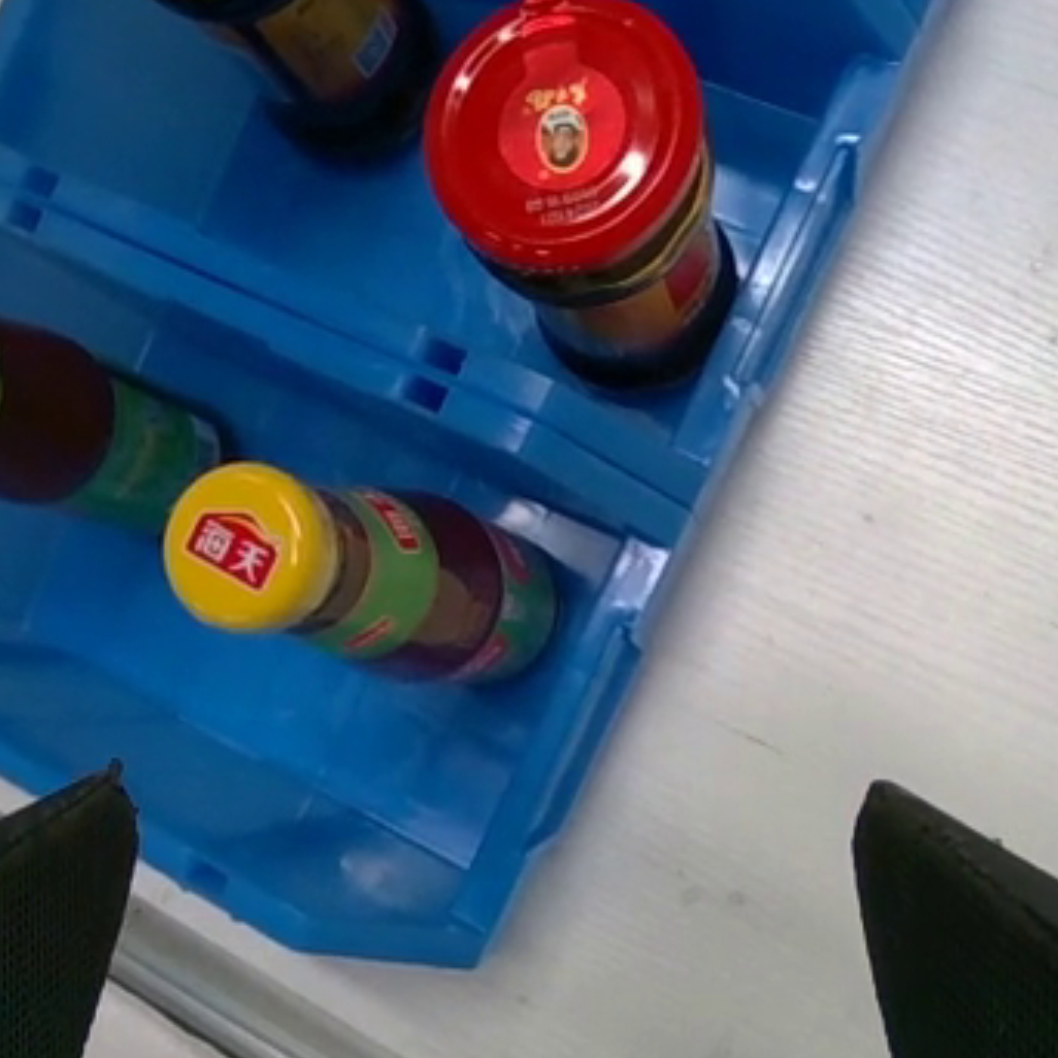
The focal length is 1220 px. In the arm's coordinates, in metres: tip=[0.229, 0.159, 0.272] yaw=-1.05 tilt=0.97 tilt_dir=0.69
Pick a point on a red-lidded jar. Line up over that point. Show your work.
Red-lidded jar: at (564, 134)
Going straight down, the gripper lands at: (719, 760)
Gap right in the picture ≈ -0.018 m
Gap up in the picture ≈ 0.147 m
Picture right, in the arm's axes = (cos(yaw), sin(yaw)) = (cos(-1.05), sin(-1.05)) = (0.498, -0.867)
Picture up, in the arm's axes = (-sin(yaw), cos(yaw)) = (0.867, 0.498)
Move = gap right × picture right + gap up × picture up = -0.018 × (0.498, -0.867) + 0.147 × (0.867, 0.498) = (0.118, 0.089) m
Goal = tip + move = (0.229, 0.159) + (0.118, 0.089) = (0.347, 0.248) m
Distance to move = √(0.118² + 0.089²) = 0.148 m
Already lined up (within 0.02 m)? 0.148 ≥ 0.02, so no
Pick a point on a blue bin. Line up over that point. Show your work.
Blue bin: at (119, 205)
Going straight down, the gripper lands at: (719, 760)
Gap right in the picture ≈ -0.154 m
Gap up in the picture ≈ 0.156 m
Picture right, in the arm's axes = (cos(yaw), sin(yaw)) = (cos(-1.05), sin(-1.05)) = (0.498, -0.867)
Picture up, in the arm's axes = (-sin(yaw), cos(yaw)) = (0.867, 0.498)
Move = gap right × picture right + gap up × picture up = -0.154 × (0.498, -0.867) + 0.156 × (0.867, 0.498) = (0.059, 0.211) m
Goal = tip + move = (0.229, 0.159) + (0.059, 0.211) = (0.288, 0.370) m
Distance to move = √(0.059² + 0.211²) = 0.219 m
Already lined up (within 0.02 m)? 0.219 ≥ 0.02, so no
